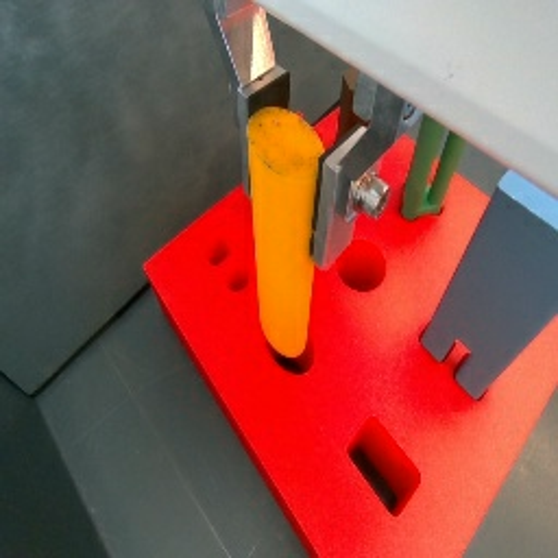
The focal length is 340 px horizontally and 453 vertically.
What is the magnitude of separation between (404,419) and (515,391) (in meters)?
0.068

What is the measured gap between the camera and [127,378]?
267 millimetres

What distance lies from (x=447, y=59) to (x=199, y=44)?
0.304m

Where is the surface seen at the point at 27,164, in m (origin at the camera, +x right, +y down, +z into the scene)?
(-0.182, -0.065, 0.251)

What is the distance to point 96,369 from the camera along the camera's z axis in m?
0.272

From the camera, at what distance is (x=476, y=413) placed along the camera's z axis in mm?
194

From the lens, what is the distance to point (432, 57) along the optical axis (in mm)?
63

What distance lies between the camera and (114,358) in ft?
0.904

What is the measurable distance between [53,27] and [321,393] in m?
0.281

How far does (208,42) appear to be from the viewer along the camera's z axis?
0.319 meters

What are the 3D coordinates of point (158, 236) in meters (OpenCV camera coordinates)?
(-0.102, -0.030, 0.304)

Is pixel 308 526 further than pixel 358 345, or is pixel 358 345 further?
pixel 358 345

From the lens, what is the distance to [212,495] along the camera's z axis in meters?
0.228

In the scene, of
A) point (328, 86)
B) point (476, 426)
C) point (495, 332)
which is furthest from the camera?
point (328, 86)

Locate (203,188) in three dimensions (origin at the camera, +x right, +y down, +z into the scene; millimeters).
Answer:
(-65, -66, 324)

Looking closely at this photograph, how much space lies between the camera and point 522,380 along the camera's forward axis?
0.202 m

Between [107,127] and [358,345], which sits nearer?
[358,345]

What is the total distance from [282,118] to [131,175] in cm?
20.4

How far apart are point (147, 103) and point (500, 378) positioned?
306 mm

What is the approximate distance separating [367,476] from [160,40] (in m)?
0.311

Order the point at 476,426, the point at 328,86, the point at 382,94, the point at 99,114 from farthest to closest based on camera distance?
the point at 328,86
the point at 99,114
the point at 476,426
the point at 382,94

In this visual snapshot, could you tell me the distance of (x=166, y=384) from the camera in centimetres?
26.4

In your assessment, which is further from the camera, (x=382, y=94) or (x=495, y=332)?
(x=495, y=332)
